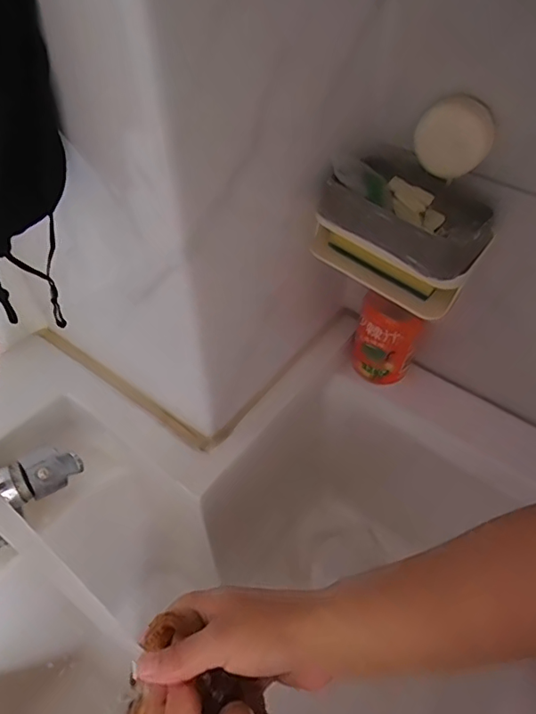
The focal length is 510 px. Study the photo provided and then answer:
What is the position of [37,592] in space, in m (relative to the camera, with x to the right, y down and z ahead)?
(-0.209, 0.214, 0.462)

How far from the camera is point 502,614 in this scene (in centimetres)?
30.3

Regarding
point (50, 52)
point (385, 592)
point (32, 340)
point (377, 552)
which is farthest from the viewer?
point (377, 552)

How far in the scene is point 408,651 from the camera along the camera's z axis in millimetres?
303

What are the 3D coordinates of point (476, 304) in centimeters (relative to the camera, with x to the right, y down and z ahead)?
(19.3, -4.9, 47.0)

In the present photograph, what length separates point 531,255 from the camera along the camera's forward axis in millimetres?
405

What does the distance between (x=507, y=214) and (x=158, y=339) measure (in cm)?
30.0

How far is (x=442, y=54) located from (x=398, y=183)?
0.11 metres

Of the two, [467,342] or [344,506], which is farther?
[344,506]

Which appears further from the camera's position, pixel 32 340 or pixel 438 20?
pixel 32 340

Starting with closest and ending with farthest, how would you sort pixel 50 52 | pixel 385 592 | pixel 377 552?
pixel 50 52 < pixel 385 592 < pixel 377 552

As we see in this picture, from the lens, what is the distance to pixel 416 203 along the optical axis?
1.317 feet

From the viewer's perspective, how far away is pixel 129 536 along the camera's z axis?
51.1 centimetres

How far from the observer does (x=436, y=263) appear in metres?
0.35

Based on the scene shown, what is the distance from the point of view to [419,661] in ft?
1.00

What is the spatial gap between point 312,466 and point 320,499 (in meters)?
0.04

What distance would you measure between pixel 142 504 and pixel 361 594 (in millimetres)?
273

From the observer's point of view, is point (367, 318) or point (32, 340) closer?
point (367, 318)

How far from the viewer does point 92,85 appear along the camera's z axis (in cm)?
28.2

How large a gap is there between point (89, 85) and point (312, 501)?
20.84 inches

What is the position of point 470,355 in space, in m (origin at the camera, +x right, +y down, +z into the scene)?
(0.202, -0.001, 0.506)

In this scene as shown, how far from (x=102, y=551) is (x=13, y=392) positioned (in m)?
0.18

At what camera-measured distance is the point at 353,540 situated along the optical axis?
0.63 meters
